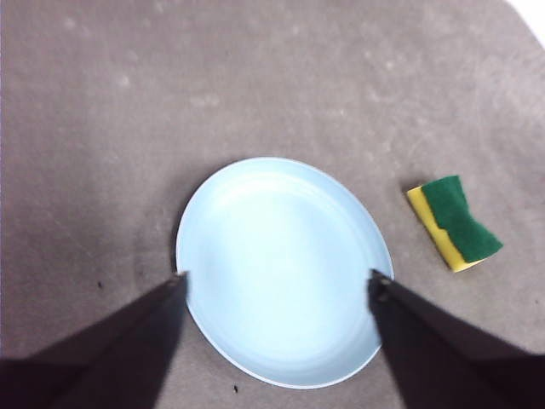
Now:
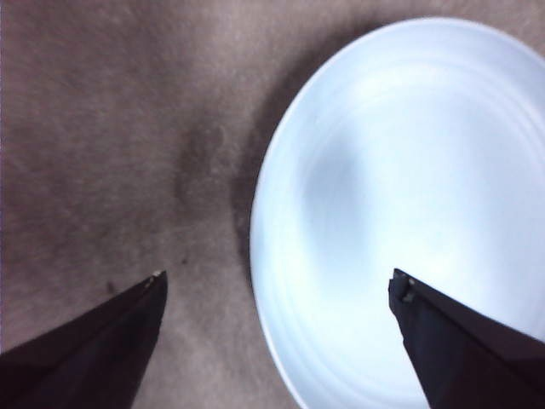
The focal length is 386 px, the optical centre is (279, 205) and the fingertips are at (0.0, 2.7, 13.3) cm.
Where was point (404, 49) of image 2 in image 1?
[257, 171]
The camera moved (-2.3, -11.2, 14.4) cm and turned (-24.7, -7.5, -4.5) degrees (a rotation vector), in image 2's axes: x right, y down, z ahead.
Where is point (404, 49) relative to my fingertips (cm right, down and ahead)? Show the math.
In image 1: (257, 171)
Lens distortion: small
With the camera's turn undone = (257, 171) rotated by (24.7, 7.5, 4.5) degrees = (319, -16)
Parallax in x = 319 - 404 = -85 px
Pixels from centre = 319 - 279 = 40 px
Depth = (focal length * move right - pixels from centre * move ahead) / parallax = (386 * (-2.3) - 40 * 14.4) / (-85) = (-887.8 - 576) / (-85) = -1463.8 / (-85) = 17.2 cm
Right of the camera = (x - centre x) * depth / focal length = (404 - 279) * 17.2 / 386 = 5.6 cm
Down from the camera = (y - centre y) * depth / focal length = (49 - 205) * 17.2 / 386 = -7.0 cm
From the fingertips = (right, down, depth) - fingertips = (5.6, -7.0, 17.2) - (0.0, 2.7, 13.3) = (5.6, -9.7, 3.9) cm
If I closed now, would that point be between the fingertips? no
